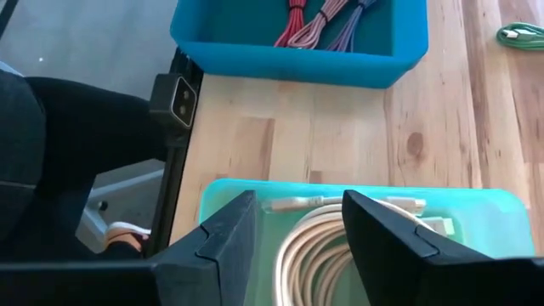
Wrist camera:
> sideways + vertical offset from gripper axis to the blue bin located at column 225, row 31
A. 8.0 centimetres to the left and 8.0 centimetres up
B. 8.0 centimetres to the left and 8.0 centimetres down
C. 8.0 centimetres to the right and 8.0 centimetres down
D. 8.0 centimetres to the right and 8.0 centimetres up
A.
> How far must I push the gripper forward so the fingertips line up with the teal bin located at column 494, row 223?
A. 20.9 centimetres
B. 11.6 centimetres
B.
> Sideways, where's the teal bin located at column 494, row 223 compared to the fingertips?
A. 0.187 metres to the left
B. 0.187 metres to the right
B.
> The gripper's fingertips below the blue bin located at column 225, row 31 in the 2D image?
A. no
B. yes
B.
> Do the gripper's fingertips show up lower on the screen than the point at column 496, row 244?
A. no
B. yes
A.
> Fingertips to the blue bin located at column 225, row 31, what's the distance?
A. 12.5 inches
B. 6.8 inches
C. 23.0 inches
A.
